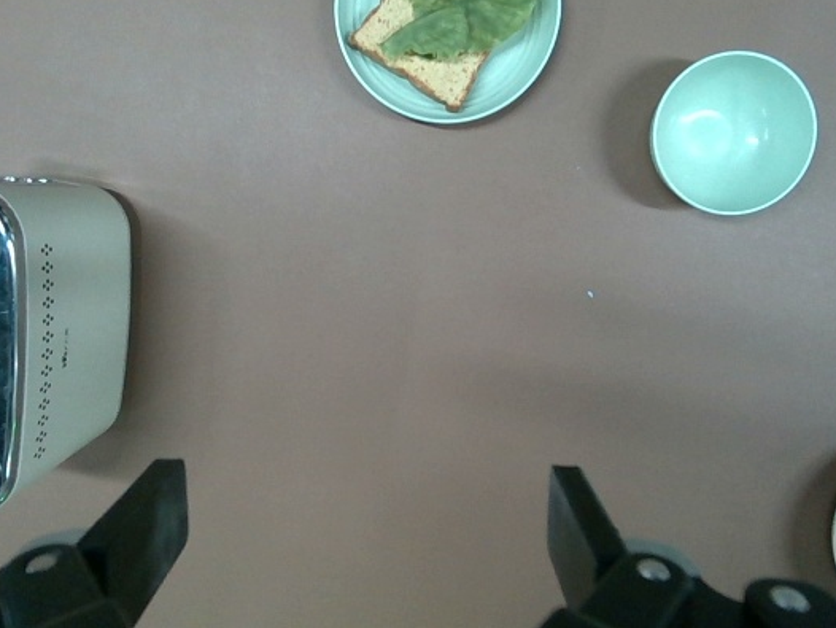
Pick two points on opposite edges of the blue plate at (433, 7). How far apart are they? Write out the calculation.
Physical span ≈ 20.0 cm
Opposite edges: (334, 7), (560, 7)
Span in pixels = 560 − 334 = 226 px
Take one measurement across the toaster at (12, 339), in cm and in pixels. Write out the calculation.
Physical span ≈ 24.0 cm
Opposite edges: (12, 177), (12, 493)
Span in pixels = 493 − 177 = 316 px
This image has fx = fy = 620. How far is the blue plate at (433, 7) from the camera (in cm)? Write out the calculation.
Depth = focal length × physical span ÷ span in pixels = 620 × 20.0 ÷ 226 = 54.9 cm
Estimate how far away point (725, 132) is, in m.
0.548
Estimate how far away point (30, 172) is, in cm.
59.7
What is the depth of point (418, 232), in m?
0.585
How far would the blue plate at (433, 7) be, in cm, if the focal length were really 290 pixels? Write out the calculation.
Depth = focal length × physical span ÷ span in pixels = 290 × 20.0 ÷ 226 = 25.7 cm
